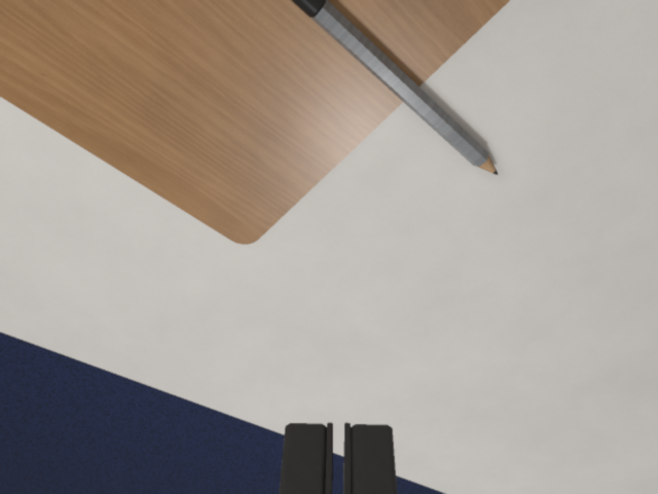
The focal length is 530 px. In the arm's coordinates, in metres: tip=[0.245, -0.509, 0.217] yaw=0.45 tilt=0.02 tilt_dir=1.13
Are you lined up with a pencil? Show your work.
Pencil: pixel (396, 80)
Where the gripper would land: (337, 97)
Gap right in the image ≈ 0.026 m
Gap up in the image ≈ 0.012 m
Image right, in the arm's axes = (cos(yaw), sin(yaw)) = (cos(0.45), sin(0.45)) = (0.900, 0.435)
Image up, in the arm's axes = (-sin(yaw), cos(yaw)) = (-0.435, 0.900)
Move = gap right × image right + gap up × image up = 0.026 × (0.900, 0.435) + 0.012 × (-0.435, 0.900) = (0.018, 0.022) m
Target = tip + move = (0.245, -0.509) + (0.018, 0.022) = (0.263, -0.487) m
Distance to move = √(0.018² + 0.022²) = 0.028 m
Lined up (within 0.02 m)? 0.028 ≥ 0.02, so no
